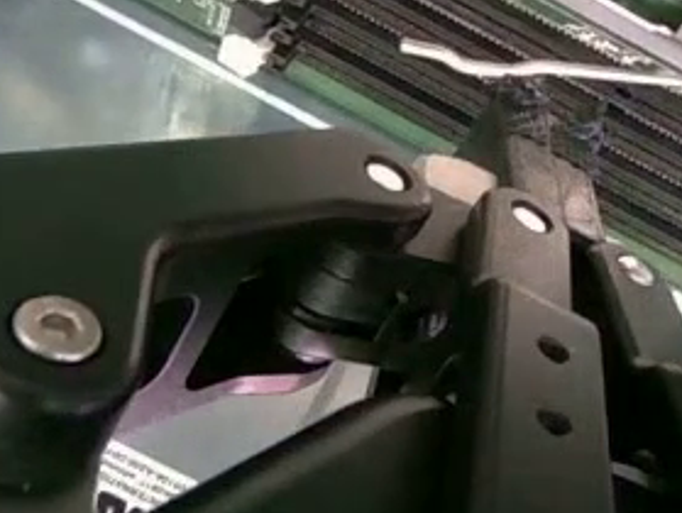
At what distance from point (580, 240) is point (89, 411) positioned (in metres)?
0.08

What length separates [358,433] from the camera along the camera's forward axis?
0.08m

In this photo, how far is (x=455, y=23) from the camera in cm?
20.6

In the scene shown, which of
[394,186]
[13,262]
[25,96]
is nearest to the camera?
[13,262]

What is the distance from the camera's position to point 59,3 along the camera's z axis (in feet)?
0.76

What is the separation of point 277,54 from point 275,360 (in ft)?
0.40

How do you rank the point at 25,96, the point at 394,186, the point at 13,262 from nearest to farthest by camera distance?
the point at 13,262 < the point at 394,186 < the point at 25,96

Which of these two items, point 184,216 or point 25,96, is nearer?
point 184,216

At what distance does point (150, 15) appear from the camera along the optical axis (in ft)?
0.78

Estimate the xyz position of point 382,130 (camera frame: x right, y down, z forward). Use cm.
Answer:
(1.0, -3.0, 23.2)

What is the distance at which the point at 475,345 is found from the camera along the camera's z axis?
9.0 cm

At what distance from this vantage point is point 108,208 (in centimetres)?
8.8

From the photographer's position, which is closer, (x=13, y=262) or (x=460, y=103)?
(x=13, y=262)

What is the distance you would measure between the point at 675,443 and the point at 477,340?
21 mm

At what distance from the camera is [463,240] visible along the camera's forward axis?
4.60 inches

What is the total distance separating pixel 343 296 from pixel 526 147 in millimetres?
47

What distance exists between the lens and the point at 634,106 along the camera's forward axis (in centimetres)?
20.2

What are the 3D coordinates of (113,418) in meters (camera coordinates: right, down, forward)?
(-0.017, 0.012, 0.075)

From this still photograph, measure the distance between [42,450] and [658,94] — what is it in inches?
6.37

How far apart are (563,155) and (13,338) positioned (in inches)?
3.76

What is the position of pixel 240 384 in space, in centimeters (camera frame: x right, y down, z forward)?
(-1.0, 1.4, 10.6)

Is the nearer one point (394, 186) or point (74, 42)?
point (394, 186)

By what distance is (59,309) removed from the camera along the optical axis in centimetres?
7.6
